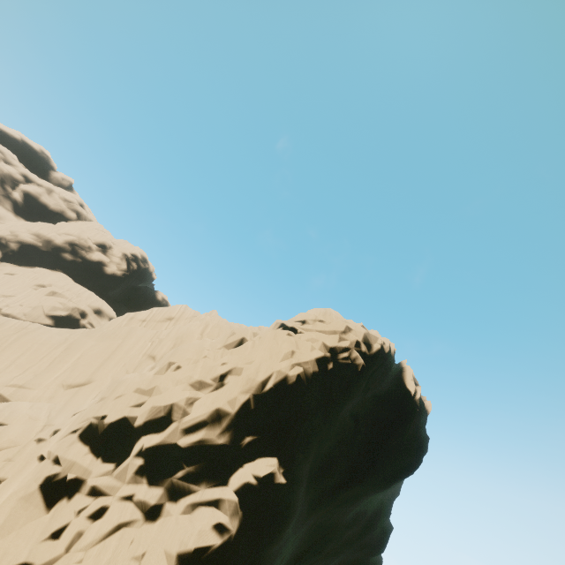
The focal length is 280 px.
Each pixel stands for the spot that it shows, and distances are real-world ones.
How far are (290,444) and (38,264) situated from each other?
90362mm

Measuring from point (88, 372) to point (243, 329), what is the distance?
1373cm

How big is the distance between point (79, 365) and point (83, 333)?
8097 millimetres

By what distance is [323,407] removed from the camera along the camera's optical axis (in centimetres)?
1559

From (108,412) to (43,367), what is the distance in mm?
12716

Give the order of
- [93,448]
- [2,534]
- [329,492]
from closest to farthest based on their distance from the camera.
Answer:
[2,534]
[93,448]
[329,492]

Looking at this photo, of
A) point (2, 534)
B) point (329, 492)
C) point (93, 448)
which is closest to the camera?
point (2, 534)

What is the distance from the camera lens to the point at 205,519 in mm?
11430

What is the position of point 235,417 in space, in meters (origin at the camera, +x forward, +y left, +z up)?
(13.41, 2.24, -6.39)

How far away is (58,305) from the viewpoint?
62.0 metres

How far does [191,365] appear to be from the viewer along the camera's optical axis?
16.0 m

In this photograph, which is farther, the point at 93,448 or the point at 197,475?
the point at 93,448

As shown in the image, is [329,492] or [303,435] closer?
[303,435]

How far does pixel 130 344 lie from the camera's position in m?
27.0

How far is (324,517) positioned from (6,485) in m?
16.1

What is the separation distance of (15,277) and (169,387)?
74.5m

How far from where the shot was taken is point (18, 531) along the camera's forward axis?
1118 centimetres

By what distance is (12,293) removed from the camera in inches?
2341

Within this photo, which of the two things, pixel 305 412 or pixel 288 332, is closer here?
pixel 305 412

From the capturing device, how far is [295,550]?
17.0 m

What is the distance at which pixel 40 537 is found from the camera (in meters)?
11.1

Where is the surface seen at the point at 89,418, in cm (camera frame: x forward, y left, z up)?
(1434, 979, -692)

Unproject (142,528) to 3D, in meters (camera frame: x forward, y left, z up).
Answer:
(11.66, 5.77, -10.14)
